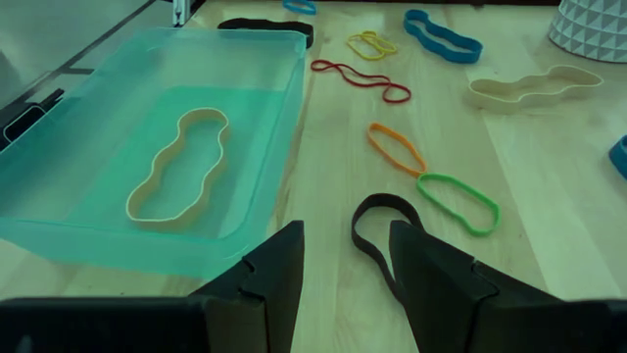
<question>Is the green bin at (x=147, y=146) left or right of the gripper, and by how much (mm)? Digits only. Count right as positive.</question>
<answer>-178</answer>
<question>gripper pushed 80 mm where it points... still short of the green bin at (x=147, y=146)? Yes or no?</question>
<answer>Yes</answer>
